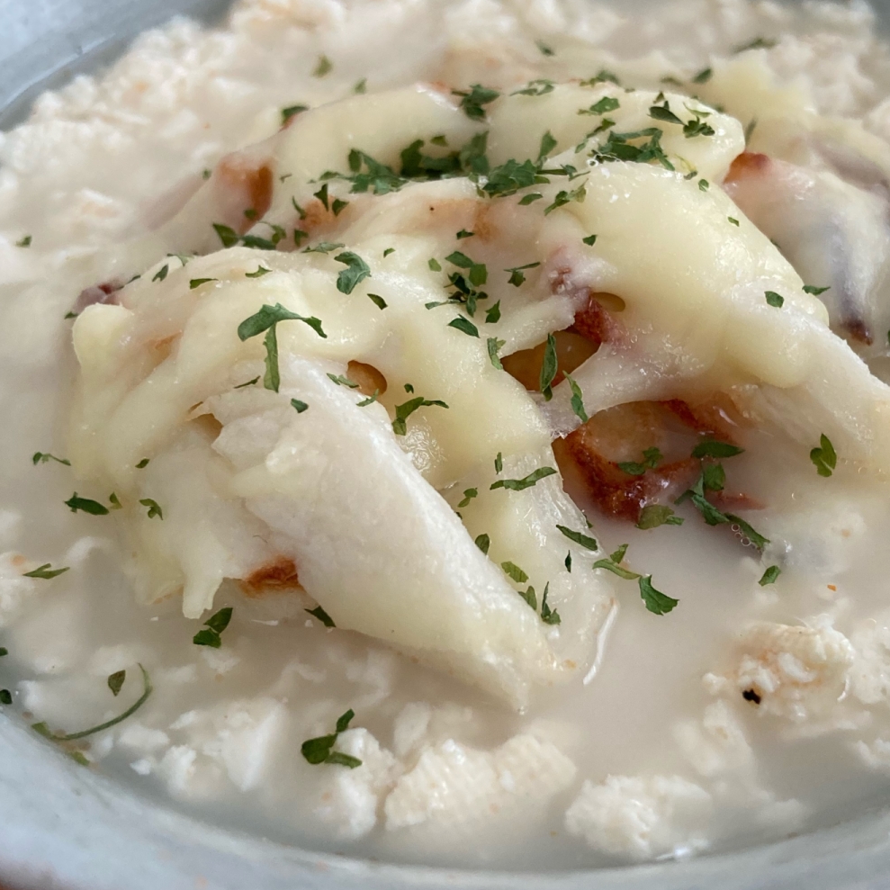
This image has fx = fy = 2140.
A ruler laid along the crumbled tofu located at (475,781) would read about 0.024 m.
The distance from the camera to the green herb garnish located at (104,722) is 0.276 m.
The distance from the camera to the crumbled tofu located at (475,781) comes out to 0.267 m.
